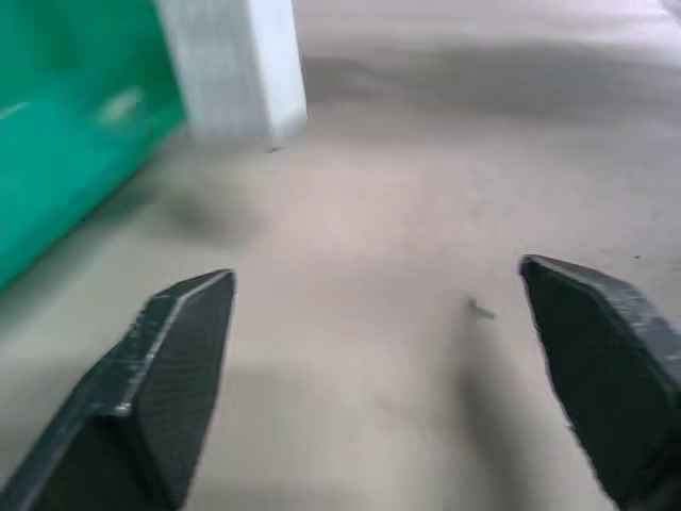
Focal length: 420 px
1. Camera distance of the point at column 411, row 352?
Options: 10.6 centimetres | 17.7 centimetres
10.6 centimetres
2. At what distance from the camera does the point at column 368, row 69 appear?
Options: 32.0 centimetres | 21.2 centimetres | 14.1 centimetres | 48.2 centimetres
21.2 centimetres
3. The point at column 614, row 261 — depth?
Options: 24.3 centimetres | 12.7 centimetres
12.7 centimetres
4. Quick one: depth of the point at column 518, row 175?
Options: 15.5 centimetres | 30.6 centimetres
15.5 centimetres
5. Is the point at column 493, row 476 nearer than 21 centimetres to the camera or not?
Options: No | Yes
Yes
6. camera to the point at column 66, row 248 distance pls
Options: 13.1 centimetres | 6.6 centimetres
13.1 centimetres
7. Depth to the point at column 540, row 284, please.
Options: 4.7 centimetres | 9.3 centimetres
9.3 centimetres
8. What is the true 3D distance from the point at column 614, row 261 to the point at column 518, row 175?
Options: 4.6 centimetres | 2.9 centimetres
4.6 centimetres
